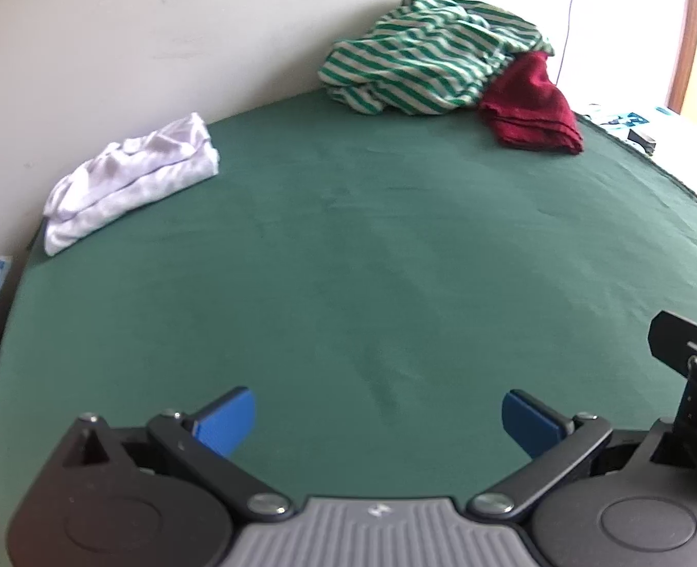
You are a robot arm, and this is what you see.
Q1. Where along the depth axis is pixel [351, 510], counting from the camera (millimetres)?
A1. 57mm

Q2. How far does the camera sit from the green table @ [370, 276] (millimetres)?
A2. 287mm

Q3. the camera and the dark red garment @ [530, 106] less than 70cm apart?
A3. Yes

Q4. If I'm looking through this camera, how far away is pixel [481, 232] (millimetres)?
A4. 304mm

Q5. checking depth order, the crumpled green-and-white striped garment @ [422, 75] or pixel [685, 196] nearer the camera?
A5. Pixel [685, 196]

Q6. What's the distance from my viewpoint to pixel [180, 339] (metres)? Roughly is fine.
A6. 0.27m

